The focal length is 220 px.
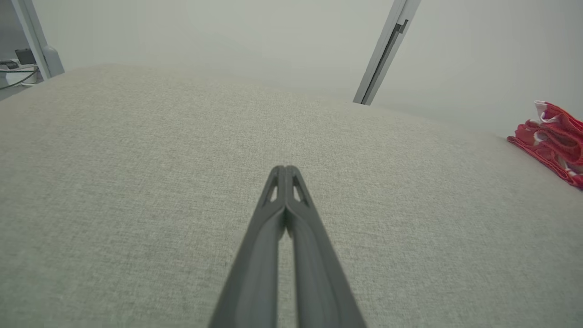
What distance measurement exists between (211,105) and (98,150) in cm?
14.5

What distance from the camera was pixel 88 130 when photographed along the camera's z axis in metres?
0.229

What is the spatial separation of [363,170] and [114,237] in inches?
9.37

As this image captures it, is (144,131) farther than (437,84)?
No

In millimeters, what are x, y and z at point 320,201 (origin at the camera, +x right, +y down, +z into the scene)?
(28, 42, 212)

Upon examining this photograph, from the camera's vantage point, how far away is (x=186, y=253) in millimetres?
156

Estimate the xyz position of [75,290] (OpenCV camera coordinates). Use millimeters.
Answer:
(-131, 82, 128)

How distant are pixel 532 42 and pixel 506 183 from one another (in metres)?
0.616

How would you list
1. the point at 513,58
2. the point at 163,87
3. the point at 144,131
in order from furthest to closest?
the point at 513,58, the point at 163,87, the point at 144,131

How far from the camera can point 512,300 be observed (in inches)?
6.95

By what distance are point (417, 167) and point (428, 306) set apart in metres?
0.168

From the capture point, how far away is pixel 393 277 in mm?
173

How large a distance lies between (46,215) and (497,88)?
1035 mm

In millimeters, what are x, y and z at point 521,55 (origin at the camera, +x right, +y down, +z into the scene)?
(682, -298, 628)

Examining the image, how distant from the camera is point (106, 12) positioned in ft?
1.983

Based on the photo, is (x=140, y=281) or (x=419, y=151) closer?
(x=140, y=281)

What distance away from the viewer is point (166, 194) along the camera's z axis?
7.41 inches

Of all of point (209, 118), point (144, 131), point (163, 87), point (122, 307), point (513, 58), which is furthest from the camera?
point (513, 58)

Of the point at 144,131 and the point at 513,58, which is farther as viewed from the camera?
the point at 513,58

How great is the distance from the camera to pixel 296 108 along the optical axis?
358 millimetres

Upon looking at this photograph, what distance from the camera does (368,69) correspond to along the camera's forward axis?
67.7 centimetres

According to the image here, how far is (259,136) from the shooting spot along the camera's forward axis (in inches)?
10.76

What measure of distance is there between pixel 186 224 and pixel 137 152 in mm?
102
